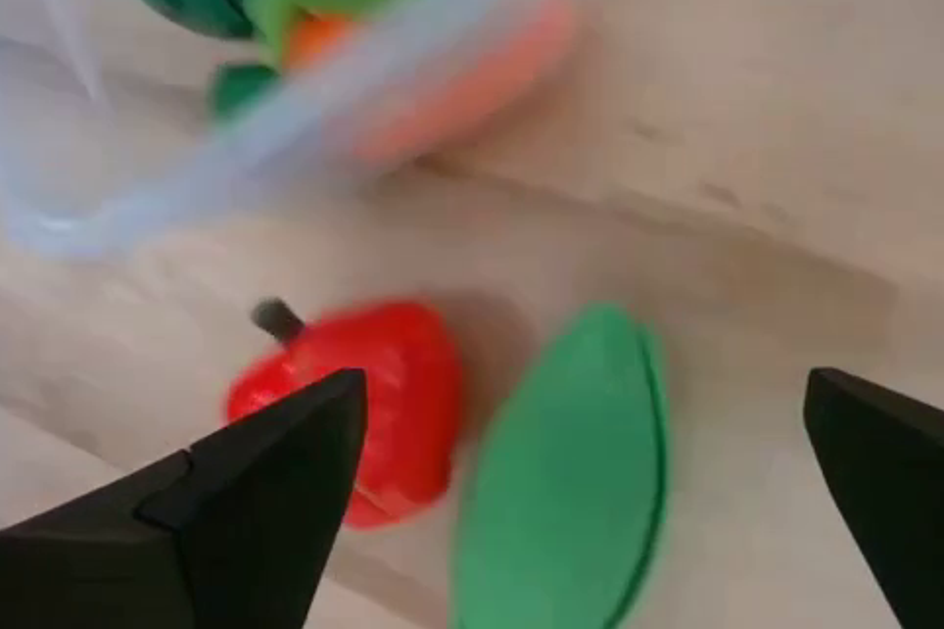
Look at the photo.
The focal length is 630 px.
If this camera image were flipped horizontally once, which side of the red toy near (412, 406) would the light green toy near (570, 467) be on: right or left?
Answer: left
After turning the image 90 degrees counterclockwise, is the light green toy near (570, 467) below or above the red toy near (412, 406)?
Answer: above
